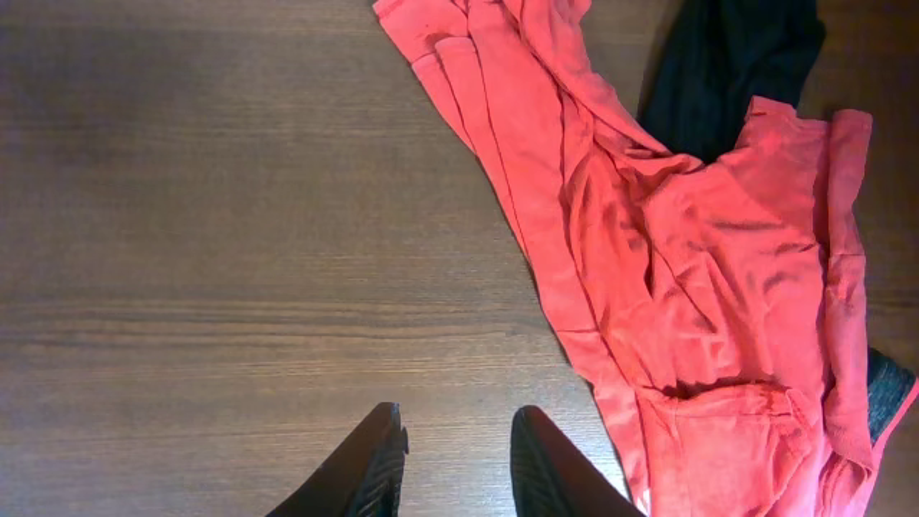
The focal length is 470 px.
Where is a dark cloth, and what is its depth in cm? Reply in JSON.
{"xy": [741, 49], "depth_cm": 43.5}
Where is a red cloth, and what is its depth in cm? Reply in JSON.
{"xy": [697, 259], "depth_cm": 40.0}
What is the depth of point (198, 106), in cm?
39.8
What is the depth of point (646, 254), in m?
0.41
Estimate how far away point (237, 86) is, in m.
0.40
